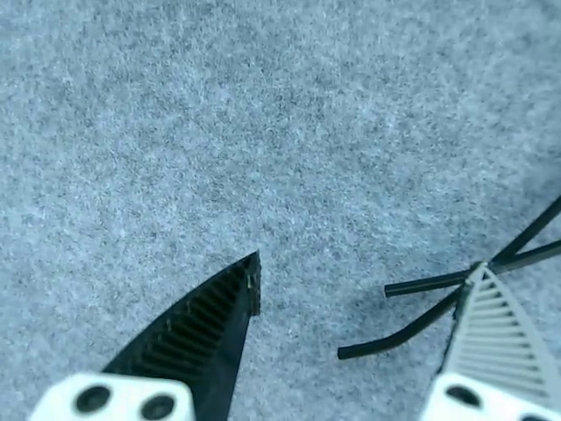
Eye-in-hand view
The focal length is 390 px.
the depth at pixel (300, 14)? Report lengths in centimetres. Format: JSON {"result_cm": 14.5}
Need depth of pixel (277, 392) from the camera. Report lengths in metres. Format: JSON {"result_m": 0.166}
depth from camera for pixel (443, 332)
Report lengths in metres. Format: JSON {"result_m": 0.145}
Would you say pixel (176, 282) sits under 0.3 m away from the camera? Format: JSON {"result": true}
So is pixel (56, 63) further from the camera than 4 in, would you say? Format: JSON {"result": true}
